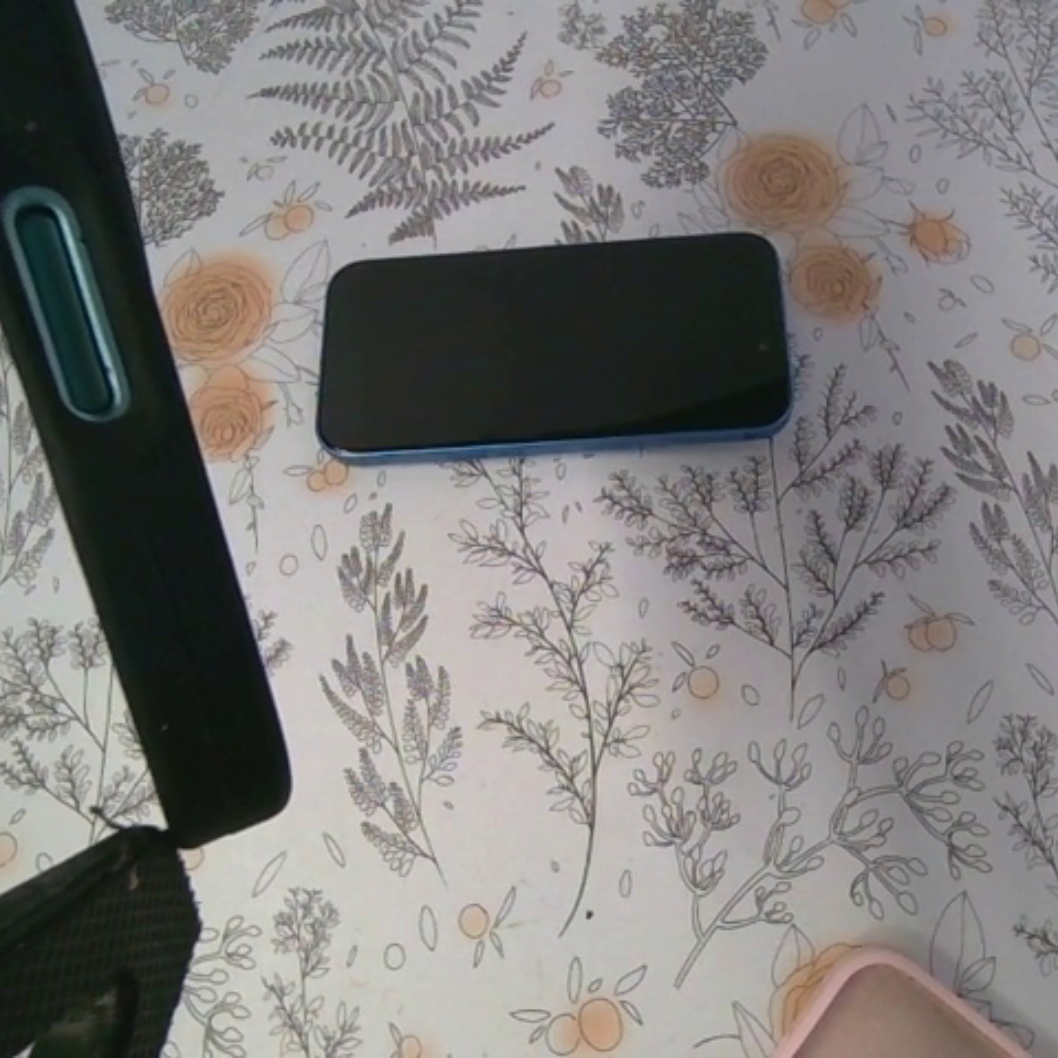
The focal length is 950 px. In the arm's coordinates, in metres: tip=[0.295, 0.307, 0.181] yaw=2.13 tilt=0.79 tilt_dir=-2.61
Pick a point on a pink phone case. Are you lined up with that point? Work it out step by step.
Pink phone case: at (884, 1012)
Where the gripper would land if it went straight down: (644, 879)
Offset right in the image: about 0.062 m
Offset up in the image: about -0.032 m
Image right, in the arm's axes = (cos(yaw), sin(yaw)) = (cos(2.13), sin(2.13)) = (-0.531, 0.848)
Image up, in the arm's axes = (-sin(yaw), cos(yaw)) = (-0.848, -0.531)
Move = offset right * image right + offset up * image up = 0.062 * (-0.531, 0.848) + (-0.032) * (-0.848, -0.531) = (-0.006, 0.070) m
Goal = tip + move = (0.295, 0.307) + (-0.006, 0.070) = (0.289, 0.377) m
Length of the move = sqrt((-0.006)^2 + 0.070^2) = 0.070 m
Lined up (within 0.02 m)? 0.070 >= 0.02, so no
